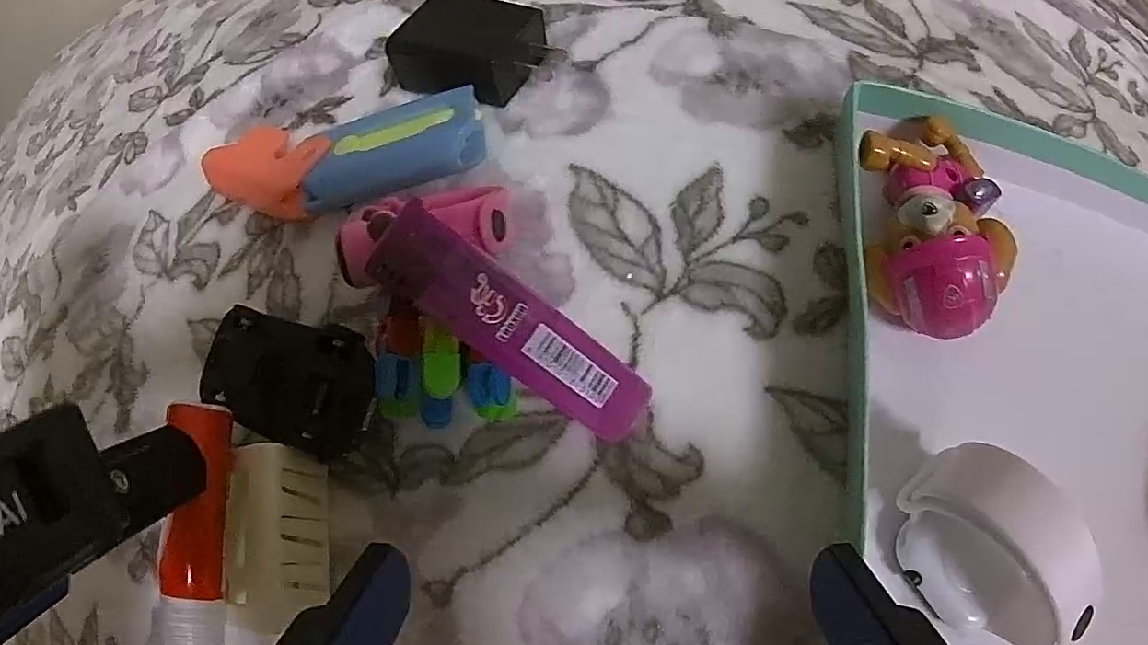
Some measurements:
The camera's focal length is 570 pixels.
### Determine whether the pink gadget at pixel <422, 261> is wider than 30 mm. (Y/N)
N

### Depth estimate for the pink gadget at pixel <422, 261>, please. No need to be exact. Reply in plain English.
The pink gadget at pixel <422, 261> appears at a camera distance of 0.12 m.

